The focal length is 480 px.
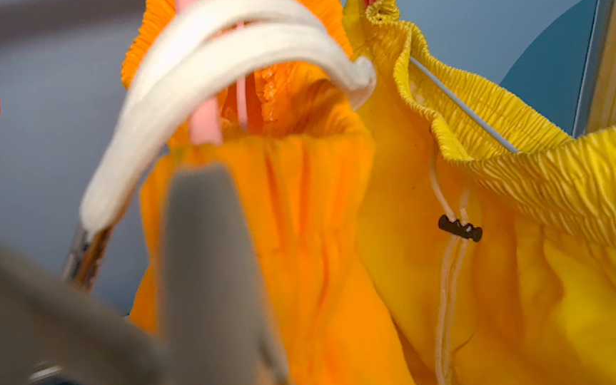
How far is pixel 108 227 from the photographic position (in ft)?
0.274

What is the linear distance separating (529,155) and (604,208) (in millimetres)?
31

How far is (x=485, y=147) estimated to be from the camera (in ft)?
0.945

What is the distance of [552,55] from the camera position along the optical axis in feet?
2.116

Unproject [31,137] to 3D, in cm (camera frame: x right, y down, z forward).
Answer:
(-27.1, -4.9, 43.0)

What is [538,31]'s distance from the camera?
2.006ft

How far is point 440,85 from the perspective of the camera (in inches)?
13.10

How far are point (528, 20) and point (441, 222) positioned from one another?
1.318 ft

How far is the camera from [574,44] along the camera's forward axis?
64.9cm

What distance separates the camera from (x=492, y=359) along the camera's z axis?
12.15 inches

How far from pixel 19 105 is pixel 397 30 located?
34.3 cm

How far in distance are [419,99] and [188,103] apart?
27.8 cm

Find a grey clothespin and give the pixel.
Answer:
[25,365]

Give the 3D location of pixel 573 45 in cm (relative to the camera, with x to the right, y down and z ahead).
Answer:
(33.1, -17.8, 65.0)

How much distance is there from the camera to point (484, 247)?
290 mm
